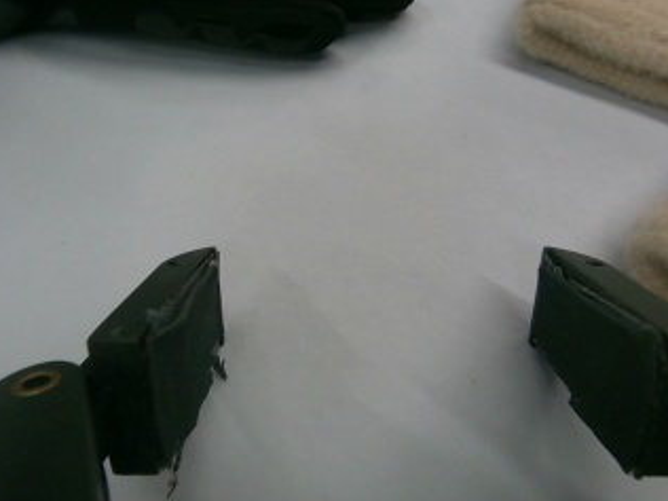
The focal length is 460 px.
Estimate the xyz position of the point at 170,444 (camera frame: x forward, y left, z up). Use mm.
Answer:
(68, 24, -29)

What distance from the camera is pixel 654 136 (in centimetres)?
13.9

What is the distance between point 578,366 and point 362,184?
2.92 inches

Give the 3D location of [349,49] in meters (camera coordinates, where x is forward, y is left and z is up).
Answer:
(0.159, -0.006, 0.070)

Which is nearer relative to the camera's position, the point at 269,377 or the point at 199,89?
the point at 269,377

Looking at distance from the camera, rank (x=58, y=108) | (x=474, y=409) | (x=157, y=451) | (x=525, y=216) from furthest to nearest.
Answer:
(x=58, y=108) > (x=525, y=216) > (x=474, y=409) > (x=157, y=451)

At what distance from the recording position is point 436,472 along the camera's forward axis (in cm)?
9.6

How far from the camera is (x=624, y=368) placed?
0.066m

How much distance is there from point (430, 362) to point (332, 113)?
82 millimetres

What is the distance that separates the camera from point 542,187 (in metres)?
0.130

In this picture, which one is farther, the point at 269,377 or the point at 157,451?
the point at 269,377

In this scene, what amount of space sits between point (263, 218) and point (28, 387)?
2.90 inches

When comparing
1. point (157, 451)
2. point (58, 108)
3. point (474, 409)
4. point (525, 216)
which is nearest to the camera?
point (157, 451)

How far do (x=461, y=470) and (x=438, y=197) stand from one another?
0.069 meters

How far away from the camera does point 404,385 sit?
4.10 inches

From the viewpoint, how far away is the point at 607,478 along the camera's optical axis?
85 millimetres

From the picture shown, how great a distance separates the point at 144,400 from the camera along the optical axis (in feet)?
0.207

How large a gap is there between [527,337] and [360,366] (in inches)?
1.60

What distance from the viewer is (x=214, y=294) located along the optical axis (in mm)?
89

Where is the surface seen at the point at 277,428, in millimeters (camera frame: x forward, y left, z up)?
(100, 12, -39)

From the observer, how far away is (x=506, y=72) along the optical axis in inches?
6.03

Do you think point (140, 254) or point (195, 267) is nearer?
point (195, 267)
